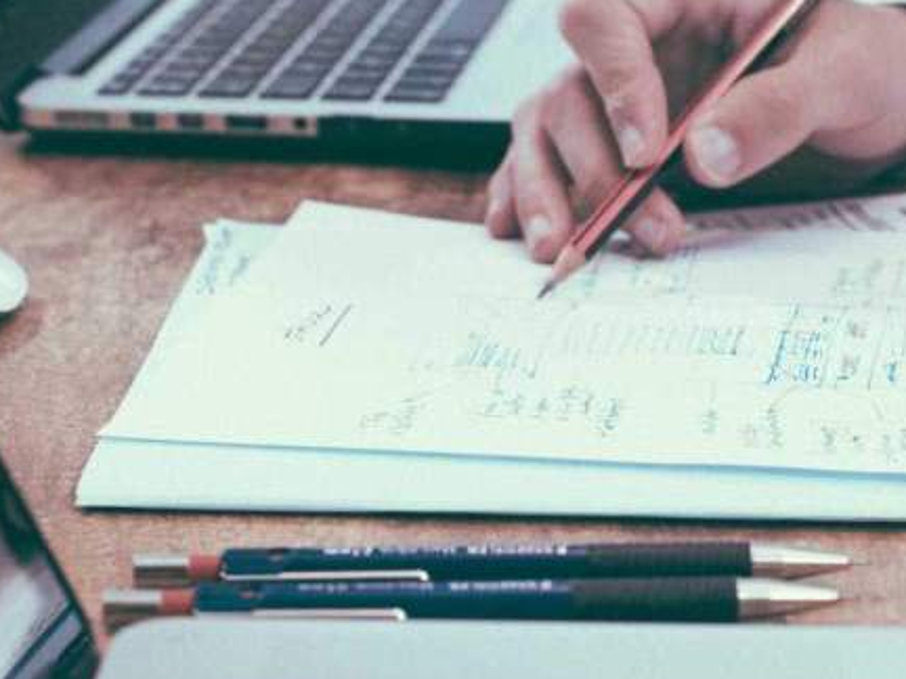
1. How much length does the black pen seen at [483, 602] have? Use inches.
Best guess, 5.5 inches.
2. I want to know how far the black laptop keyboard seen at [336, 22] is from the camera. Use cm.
That's 72.5 centimetres.
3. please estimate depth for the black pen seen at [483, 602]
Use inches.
It's about 18.1 inches away.
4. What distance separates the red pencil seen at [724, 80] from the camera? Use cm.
I'd estimate 61.0 centimetres.
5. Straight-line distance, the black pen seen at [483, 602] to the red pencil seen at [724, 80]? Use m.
Roughly 0.185 metres.
